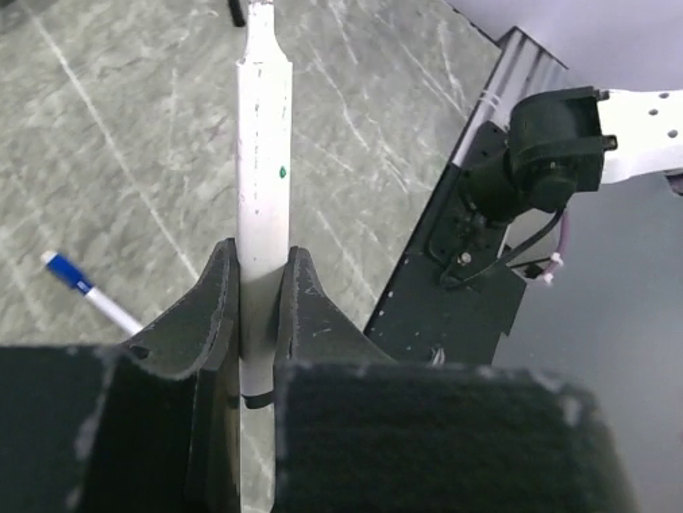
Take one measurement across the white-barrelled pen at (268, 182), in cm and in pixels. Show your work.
Real size ≈ 1.2 cm
Endpoints: (236, 182), (289, 182)
Apparent size = 289 − 236 = 53 px
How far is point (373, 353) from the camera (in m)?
0.08
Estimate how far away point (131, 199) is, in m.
0.41
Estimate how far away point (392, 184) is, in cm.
51.3
